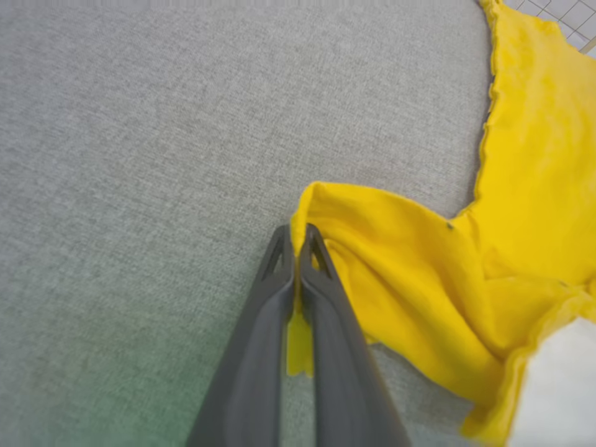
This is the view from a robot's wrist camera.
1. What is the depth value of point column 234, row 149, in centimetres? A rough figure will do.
12 centimetres
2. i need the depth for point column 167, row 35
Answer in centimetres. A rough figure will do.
14 centimetres
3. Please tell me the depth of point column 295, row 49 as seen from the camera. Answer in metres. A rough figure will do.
0.15 metres
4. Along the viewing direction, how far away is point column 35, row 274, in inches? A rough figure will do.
4 inches
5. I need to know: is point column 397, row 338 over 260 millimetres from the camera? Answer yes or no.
no
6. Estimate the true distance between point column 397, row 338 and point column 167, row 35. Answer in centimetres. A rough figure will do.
16 centimetres
